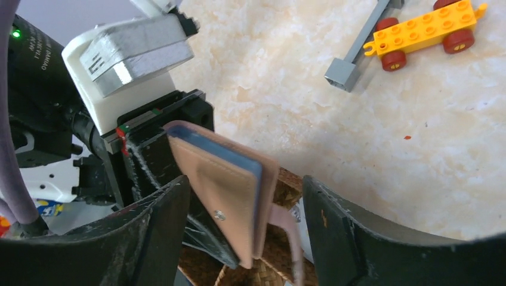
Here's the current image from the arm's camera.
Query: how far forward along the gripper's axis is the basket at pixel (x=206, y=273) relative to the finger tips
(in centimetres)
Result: Estimated 2 cm.
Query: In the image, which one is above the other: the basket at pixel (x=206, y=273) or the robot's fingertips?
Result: The robot's fingertips appear above the basket at pixel (x=206, y=273) in the image.
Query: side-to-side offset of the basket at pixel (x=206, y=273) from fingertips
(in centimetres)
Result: Looks like 7 cm to the left.
